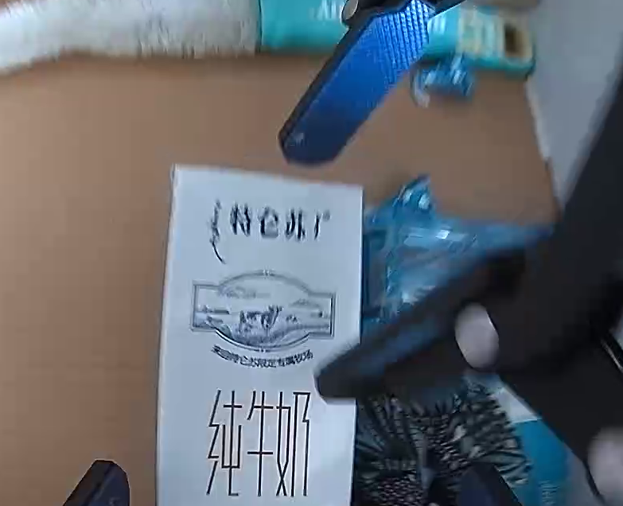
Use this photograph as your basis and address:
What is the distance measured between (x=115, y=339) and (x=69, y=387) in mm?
31

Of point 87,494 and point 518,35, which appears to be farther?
point 518,35

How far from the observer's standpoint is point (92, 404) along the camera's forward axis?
0.627ft

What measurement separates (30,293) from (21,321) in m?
0.013

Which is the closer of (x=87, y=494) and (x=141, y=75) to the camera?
(x=87, y=494)

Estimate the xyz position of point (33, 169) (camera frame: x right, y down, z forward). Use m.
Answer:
(-0.131, -0.045, 0.208)

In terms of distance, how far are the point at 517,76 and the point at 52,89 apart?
0.821ft

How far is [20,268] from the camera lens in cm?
19.8

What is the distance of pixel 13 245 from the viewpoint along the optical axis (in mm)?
199

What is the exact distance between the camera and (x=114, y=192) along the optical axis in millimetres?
210

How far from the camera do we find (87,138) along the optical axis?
21.4cm

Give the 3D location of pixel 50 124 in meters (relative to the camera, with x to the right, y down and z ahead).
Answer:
(-0.126, -0.068, 0.213)

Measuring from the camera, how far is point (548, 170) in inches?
9.59

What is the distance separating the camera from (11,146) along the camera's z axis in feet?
0.684

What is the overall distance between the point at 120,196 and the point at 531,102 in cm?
22.4

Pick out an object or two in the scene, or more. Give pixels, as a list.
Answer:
- milk carton (258, 401)
- teal handle (301, 18)

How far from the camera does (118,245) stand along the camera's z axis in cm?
20.6
